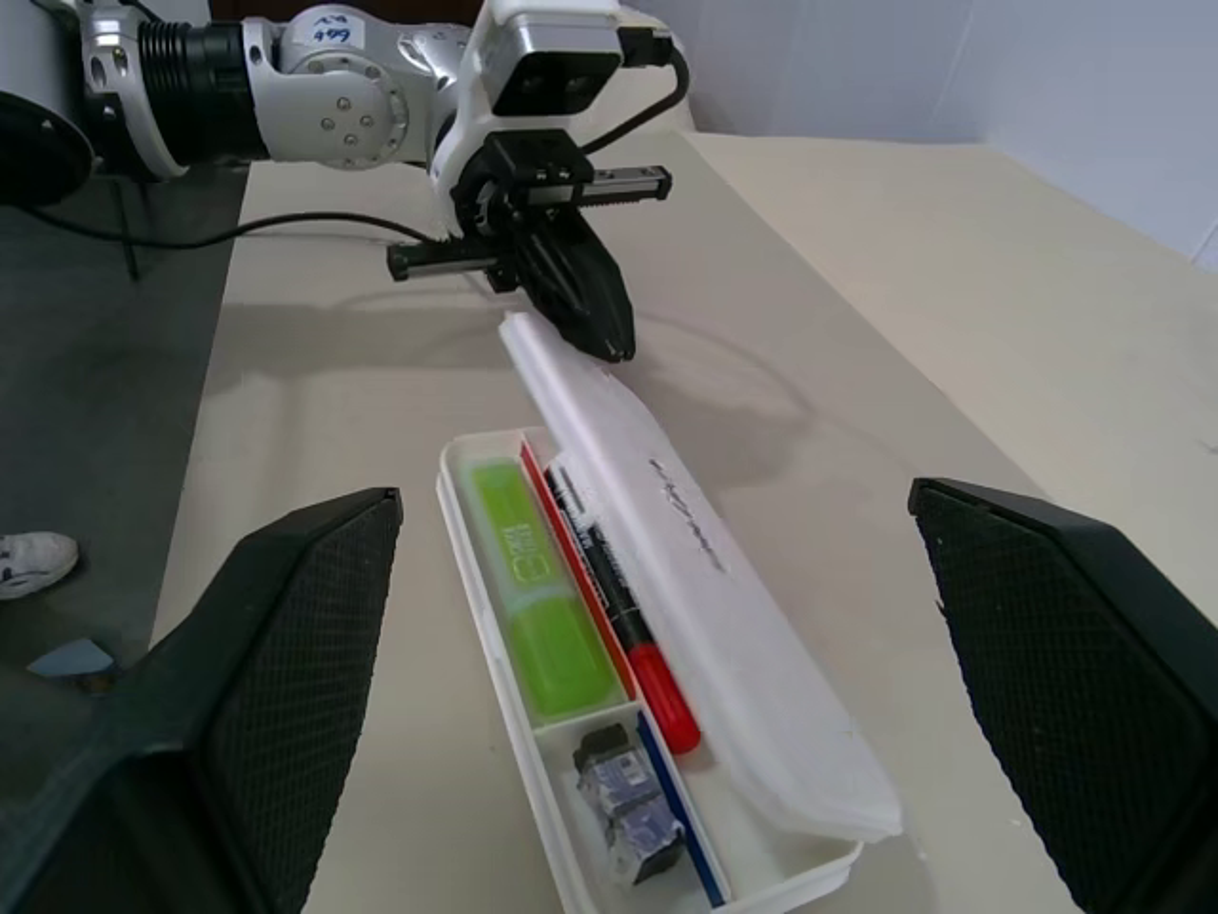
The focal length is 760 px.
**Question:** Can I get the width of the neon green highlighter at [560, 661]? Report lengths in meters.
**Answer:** Approximately 0.025 m.

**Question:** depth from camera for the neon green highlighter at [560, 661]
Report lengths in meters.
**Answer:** Approximately 0.243 m.

